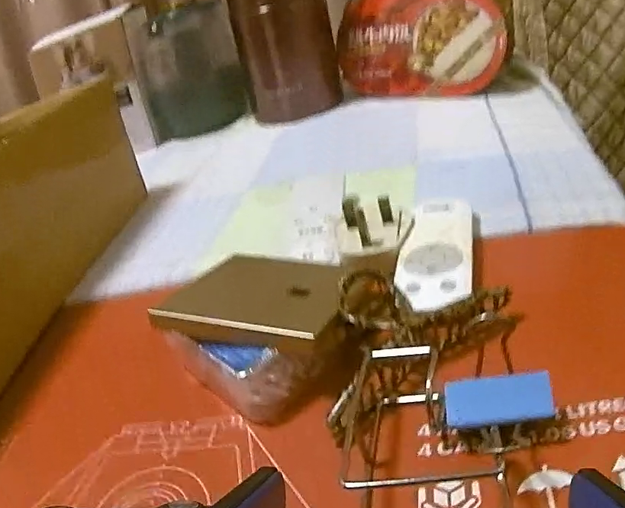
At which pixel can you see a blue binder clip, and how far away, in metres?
[498, 398], 0.198 metres

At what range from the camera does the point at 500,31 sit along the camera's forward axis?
1.785 ft

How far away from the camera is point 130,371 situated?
31.7 cm

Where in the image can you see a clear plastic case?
(246, 373)

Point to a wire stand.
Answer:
[428, 469]

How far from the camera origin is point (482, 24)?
55.2 cm

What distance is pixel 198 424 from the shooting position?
0.868 ft

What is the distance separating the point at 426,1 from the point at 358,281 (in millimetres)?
424

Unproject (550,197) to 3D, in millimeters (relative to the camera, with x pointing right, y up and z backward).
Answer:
(160, 42, -365)

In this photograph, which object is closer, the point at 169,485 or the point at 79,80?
the point at 169,485

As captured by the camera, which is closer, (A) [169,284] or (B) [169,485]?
(B) [169,485]

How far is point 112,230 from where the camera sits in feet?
1.609

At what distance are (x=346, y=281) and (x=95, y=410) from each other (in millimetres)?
157

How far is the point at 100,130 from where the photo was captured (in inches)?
18.94

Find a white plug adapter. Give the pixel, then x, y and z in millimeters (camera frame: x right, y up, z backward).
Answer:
[369, 236], at (34, 10, -338)

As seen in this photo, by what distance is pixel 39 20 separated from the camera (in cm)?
152.5

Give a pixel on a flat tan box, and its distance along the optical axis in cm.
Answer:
(253,300), 28.0 cm

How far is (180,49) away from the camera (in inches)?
25.75

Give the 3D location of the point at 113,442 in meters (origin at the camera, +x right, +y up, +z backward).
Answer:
(-0.105, -0.090, -0.268)

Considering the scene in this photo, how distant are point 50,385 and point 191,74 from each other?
1.479ft

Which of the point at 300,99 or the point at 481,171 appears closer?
the point at 481,171

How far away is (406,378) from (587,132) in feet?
1.731
